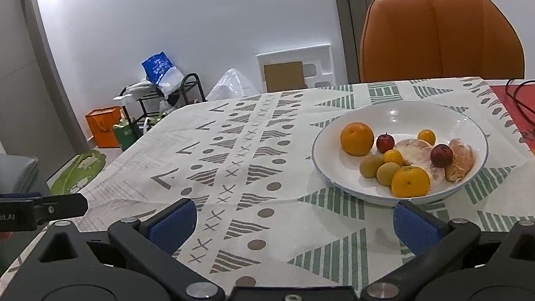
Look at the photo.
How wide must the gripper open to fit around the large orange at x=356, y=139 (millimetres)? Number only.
43

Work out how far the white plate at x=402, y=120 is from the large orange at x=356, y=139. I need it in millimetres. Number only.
86

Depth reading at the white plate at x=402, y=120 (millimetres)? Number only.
411

